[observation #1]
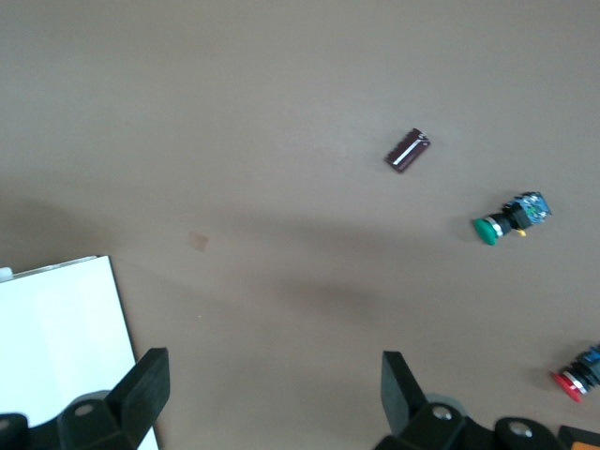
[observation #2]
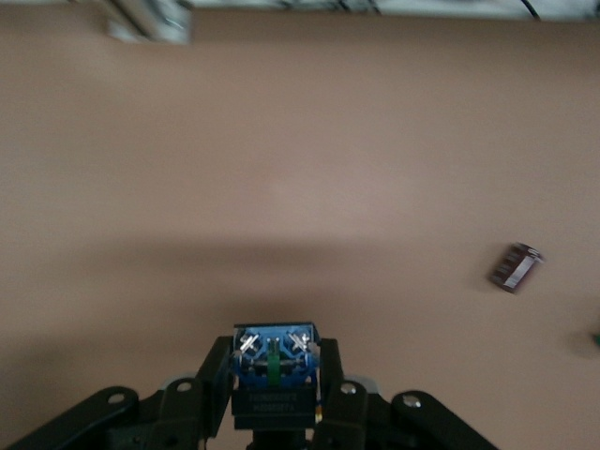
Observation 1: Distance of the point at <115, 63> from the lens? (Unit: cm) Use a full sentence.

The point at <115, 63> is at a depth of 51.9cm.

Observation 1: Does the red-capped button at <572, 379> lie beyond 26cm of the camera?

yes

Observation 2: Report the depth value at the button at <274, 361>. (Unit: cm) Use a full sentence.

As far as I can tell, the button at <274, 361> is 13.9cm from the camera.

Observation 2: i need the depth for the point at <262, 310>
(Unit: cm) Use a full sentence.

The depth of the point at <262, 310> is 43.0cm.

